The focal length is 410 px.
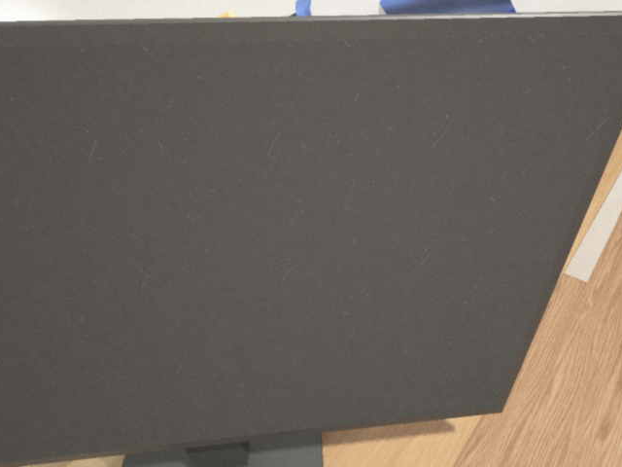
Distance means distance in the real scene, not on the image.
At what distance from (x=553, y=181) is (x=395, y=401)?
24.5 centimetres

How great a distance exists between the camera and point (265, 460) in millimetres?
455

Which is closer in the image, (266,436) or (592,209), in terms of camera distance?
(266,436)

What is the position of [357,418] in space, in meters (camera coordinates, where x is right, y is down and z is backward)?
(0.046, 0.179, -0.392)

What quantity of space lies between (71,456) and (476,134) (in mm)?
445

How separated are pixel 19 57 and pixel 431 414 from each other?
414mm

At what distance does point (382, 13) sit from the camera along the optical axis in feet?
1.307

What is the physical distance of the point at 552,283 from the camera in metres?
0.298

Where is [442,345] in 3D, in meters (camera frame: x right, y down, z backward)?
(0.111, 0.094, -0.334)

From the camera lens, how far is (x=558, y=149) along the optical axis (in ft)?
0.756

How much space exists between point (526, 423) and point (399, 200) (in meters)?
1.120

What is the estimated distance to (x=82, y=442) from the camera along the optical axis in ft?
1.260

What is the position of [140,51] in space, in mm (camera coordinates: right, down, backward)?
(-77, -83, -194)

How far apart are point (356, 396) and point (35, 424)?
0.892 feet

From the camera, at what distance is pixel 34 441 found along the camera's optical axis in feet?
1.240

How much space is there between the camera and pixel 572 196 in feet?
0.822

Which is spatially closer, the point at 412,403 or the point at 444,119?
the point at 444,119

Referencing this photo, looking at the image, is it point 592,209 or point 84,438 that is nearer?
point 84,438

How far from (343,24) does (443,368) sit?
0.951ft

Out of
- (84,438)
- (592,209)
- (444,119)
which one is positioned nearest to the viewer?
(444,119)

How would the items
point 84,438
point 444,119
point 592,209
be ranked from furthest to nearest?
point 592,209 → point 84,438 → point 444,119

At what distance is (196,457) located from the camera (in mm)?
435

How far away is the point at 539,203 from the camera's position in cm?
25.3
